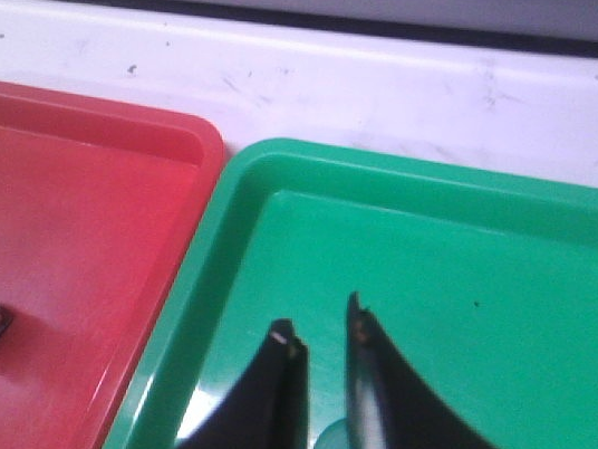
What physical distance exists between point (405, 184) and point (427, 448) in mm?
264

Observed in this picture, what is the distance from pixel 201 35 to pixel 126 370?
0.278 meters

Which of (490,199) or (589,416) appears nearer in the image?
(589,416)

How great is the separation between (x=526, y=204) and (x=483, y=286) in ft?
0.169

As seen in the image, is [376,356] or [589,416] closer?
[376,356]

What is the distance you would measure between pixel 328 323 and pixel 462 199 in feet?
0.347

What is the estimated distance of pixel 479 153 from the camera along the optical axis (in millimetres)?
352

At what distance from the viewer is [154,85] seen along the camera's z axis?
0.435 meters

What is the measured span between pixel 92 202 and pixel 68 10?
213mm

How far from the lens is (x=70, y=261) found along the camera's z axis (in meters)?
0.372

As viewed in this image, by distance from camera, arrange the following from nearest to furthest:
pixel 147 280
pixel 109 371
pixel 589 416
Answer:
pixel 589 416, pixel 109 371, pixel 147 280

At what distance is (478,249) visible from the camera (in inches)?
12.68

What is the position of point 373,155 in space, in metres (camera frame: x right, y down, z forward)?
(0.045, -0.041, 0.329)

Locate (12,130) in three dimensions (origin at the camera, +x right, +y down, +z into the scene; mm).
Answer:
(-224, -74, 438)

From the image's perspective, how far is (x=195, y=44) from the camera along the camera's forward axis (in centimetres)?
44.7

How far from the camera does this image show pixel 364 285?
327mm

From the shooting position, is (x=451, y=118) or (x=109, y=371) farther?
(x=451, y=118)

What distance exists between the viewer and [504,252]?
318 millimetres

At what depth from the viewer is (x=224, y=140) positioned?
39.7cm

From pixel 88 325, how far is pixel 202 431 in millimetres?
299

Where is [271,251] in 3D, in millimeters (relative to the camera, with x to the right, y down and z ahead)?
(-17, 17, 347)

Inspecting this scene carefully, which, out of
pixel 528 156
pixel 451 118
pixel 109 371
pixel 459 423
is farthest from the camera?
pixel 451 118

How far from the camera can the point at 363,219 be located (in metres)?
0.345
